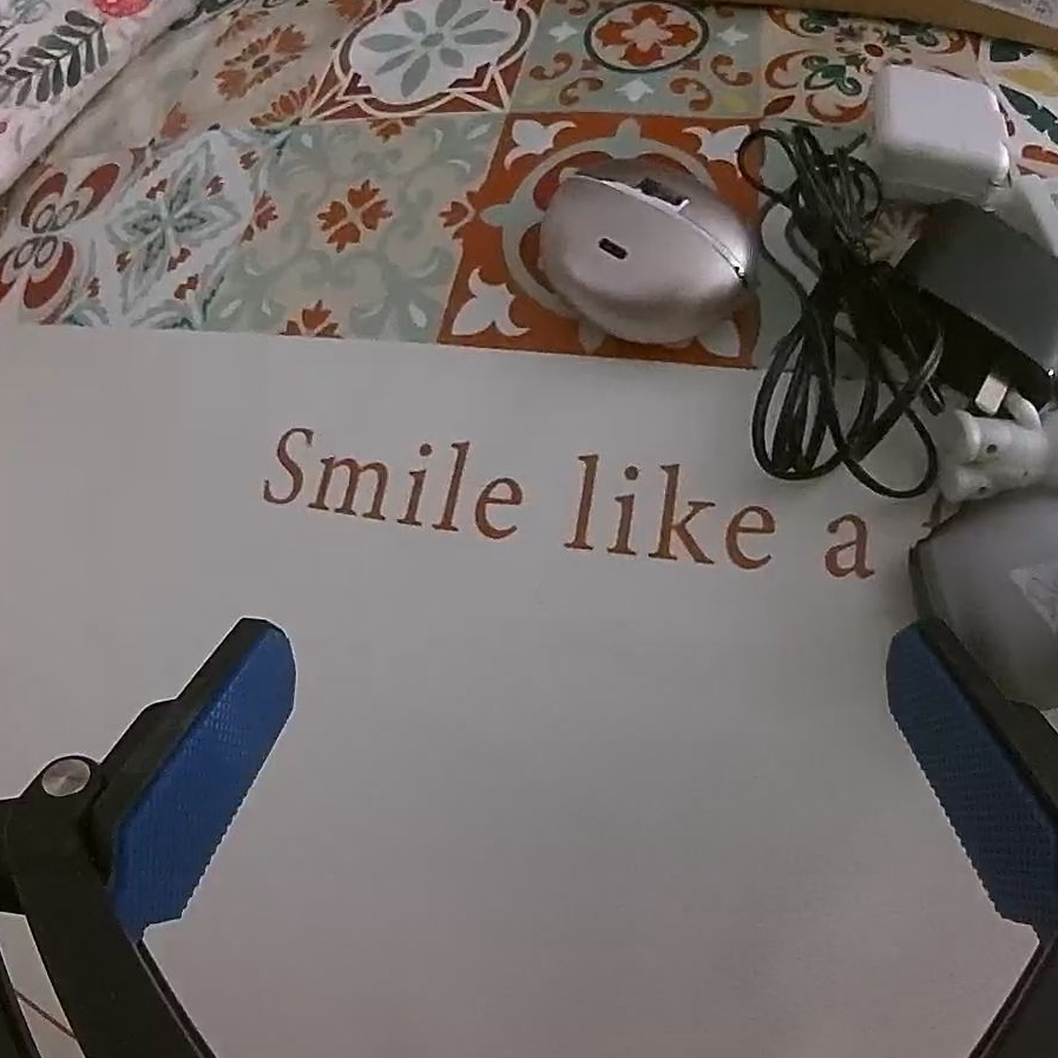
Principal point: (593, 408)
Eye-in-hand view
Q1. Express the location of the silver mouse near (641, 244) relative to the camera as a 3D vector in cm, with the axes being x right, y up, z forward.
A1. (1.3, 4.6, 18.6)

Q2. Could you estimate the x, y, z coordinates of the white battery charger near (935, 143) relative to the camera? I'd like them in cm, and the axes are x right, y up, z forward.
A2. (10.5, 8.4, 19.0)

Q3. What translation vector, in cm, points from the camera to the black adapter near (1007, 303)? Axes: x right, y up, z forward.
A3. (11.0, 3.1, 16.7)

